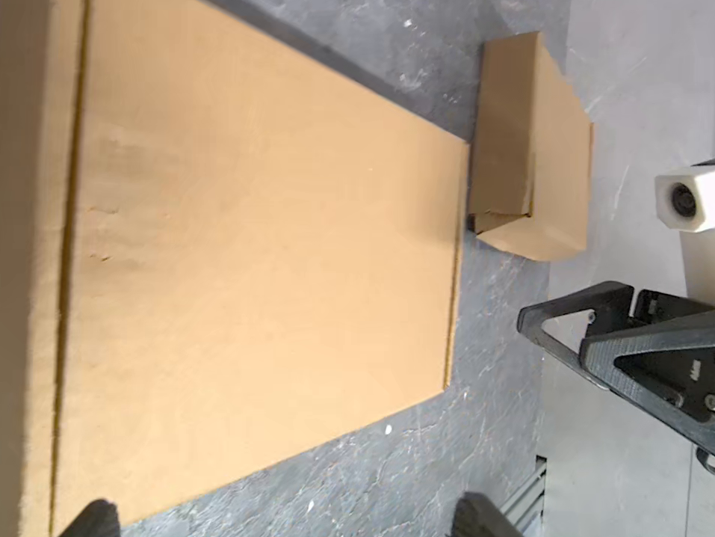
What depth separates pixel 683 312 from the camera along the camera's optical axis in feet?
1.074

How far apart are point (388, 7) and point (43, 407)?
0.325 metres

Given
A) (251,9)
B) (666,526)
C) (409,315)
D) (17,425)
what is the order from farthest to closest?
1. (666,526)
2. (409,315)
3. (251,9)
4. (17,425)

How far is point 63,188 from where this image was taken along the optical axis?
0.128 m

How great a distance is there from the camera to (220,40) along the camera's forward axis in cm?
16.7

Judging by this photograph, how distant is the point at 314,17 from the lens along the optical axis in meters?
0.286

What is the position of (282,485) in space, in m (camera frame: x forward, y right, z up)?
(0.298, -0.047, -0.118)

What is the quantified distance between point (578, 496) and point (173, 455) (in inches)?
31.69

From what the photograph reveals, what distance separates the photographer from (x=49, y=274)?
0.420ft

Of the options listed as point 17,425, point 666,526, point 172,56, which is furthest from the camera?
point 666,526

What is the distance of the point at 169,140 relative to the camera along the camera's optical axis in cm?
15.3

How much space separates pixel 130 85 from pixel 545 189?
0.449 meters

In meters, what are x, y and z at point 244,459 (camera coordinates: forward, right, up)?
(0.196, -0.046, -0.070)

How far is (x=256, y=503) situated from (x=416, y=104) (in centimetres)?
29.0

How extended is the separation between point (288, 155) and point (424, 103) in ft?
0.788

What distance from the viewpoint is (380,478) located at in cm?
39.9

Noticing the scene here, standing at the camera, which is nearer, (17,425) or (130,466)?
(17,425)

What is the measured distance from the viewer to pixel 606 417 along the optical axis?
2.634 ft

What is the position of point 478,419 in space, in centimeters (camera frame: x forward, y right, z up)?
(57.7, 12.5, -15.1)

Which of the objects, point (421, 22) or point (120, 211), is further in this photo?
point (421, 22)

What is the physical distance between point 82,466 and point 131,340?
3.6cm

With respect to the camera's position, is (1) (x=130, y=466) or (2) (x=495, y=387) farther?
(2) (x=495, y=387)

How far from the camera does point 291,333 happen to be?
21.3 centimetres
